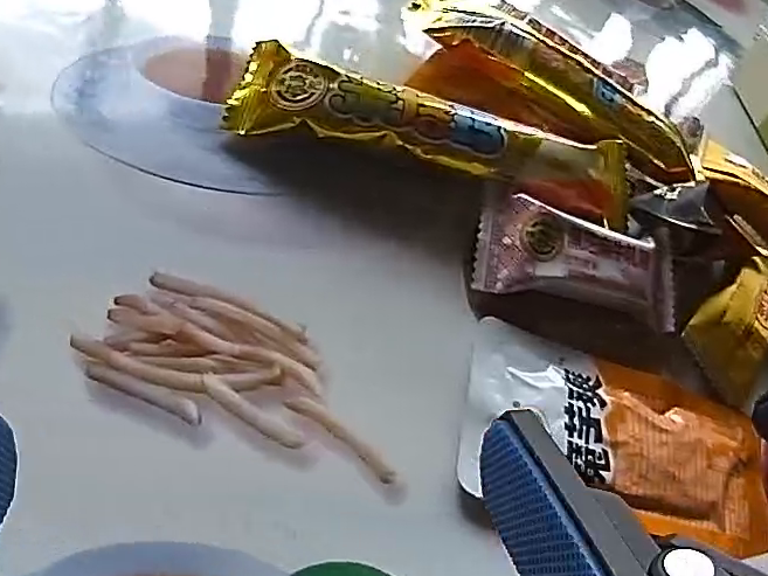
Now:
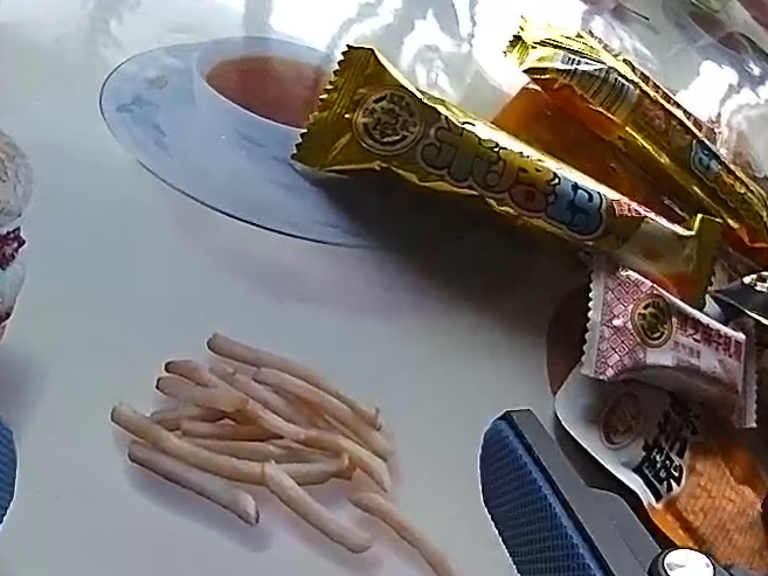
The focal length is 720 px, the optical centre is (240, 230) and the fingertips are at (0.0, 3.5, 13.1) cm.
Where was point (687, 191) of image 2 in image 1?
[592, 124]
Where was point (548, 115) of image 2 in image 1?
[457, 74]
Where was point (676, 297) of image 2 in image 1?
[569, 214]
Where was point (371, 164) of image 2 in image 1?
[288, 122]
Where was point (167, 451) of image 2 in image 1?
[118, 368]
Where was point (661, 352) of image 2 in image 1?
[551, 265]
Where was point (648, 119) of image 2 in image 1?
[545, 63]
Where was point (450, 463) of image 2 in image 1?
[377, 375]
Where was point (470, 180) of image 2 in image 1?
[375, 119]
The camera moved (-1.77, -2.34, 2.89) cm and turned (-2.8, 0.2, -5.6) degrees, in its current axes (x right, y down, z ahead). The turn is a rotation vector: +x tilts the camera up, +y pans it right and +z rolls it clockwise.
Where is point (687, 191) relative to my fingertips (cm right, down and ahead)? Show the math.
Match in image 1: (592, 124)
Lens distortion: too large to triangulate
Depth by eye ≈ 20.6 cm
Right of the camera ≈ 14.9 cm
Down from the camera ≈ -1.3 cm
From the fingertips = (right, down, depth) - fingertips = (14.9, -1.3, 20.6) - (0.0, 3.5, 13.1) = (14.9, -4.8, 7.5) cm
Is that point where the fingertips would close? no
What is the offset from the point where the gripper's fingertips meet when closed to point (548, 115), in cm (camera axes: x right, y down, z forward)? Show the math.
Match in image 1: (457, 74)
Lens distortion: too large to triangulate
Depth by eye ≈ 21.9 cm
Right of the camera ≈ 10.1 cm
Down from the camera ≈ -3.8 cm
From the fingertips = (right, down, depth) - fingertips = (10.1, -3.8, 21.9) - (0.0, 3.5, 13.1) = (10.1, -7.3, 8.8) cm
Is that point where the fingertips would close? no
